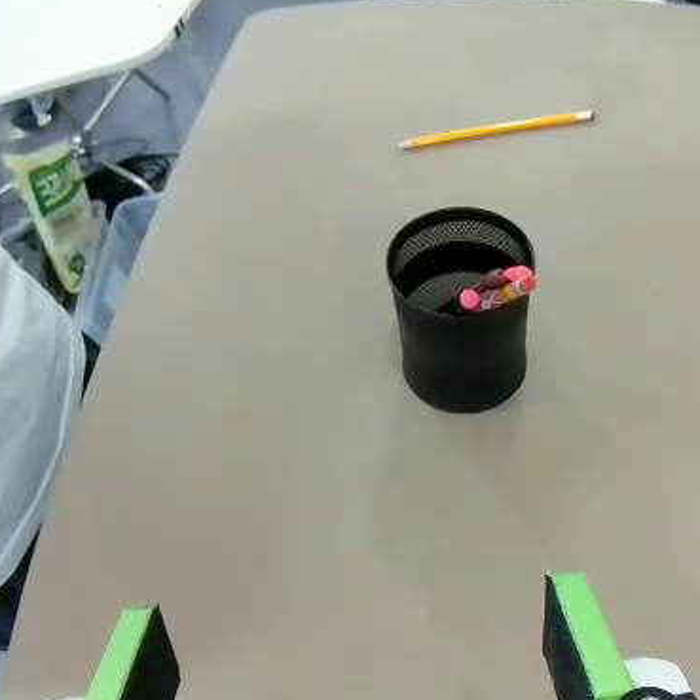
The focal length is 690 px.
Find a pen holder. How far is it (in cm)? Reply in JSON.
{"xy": [463, 359], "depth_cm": 38.4}
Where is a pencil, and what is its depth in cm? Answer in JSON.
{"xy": [573, 116], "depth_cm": 55.5}
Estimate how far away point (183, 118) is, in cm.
228.8
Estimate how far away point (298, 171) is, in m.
0.581
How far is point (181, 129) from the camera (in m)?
2.251
